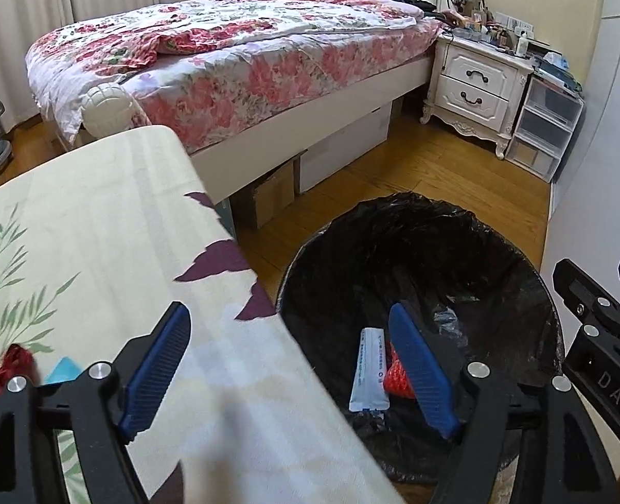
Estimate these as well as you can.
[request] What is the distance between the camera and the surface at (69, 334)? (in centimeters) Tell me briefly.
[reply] Along the camera's viewing axis, the surface at (69, 334) is 13.8cm out.
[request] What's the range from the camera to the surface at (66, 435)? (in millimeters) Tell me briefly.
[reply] The estimated depth of the surface at (66, 435) from the camera is 101mm.
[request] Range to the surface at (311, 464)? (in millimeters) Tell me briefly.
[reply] The estimated depth of the surface at (311, 464) from the camera is 118mm.
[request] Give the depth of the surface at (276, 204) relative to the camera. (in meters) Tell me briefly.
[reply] Measured from the camera, the surface at (276, 204) is 1.072m away.
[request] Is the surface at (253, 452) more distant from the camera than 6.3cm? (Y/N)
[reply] Y
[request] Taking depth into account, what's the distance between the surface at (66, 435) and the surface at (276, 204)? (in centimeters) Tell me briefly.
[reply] Measured point to point, the surface at (66, 435) and the surface at (276, 204) are 100.4cm apart.
